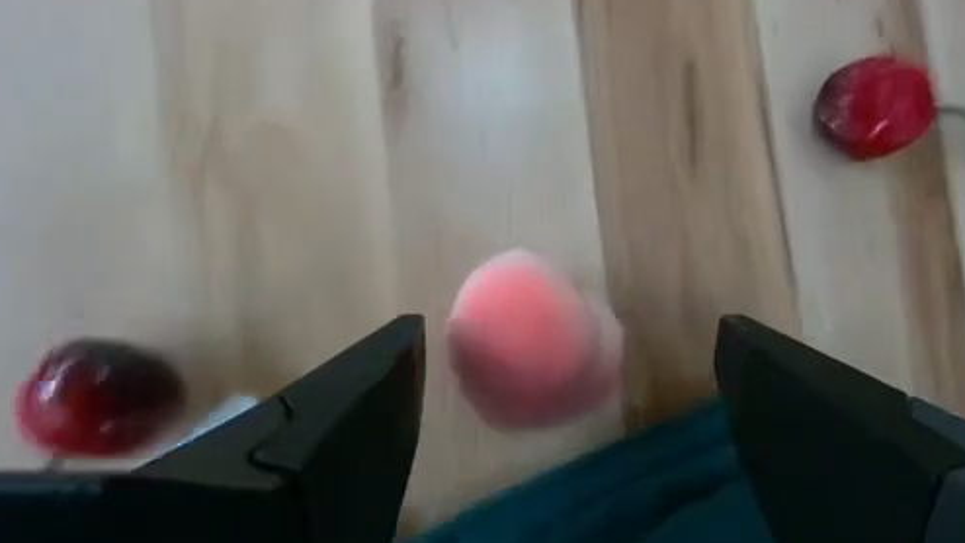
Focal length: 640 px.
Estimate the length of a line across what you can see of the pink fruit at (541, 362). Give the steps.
Real size ≈ 3.4 cm
Edges: (490, 259), (571, 421)
Size in pixels = √((571 − 490)² + (421 − 259)²) = 181 px
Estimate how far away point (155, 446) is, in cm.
12.1
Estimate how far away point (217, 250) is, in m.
0.127
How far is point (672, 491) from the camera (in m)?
0.124
